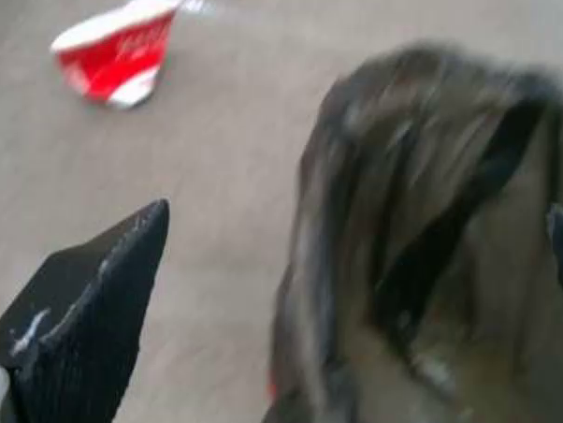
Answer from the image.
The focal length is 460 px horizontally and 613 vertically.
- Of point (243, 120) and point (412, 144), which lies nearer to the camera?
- Point (412, 144) is closer to the camera.
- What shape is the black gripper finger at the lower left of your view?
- It is wedge-like, narrowing to a pointed tip.
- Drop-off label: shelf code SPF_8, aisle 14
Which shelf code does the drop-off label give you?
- SPF_8
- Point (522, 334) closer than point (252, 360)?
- Yep.
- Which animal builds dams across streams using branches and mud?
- A beaver
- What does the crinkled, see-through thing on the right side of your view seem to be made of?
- Thin, flexible plastic
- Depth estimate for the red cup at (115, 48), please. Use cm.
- 57.4 cm.
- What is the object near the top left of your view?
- It is a red and white cup.
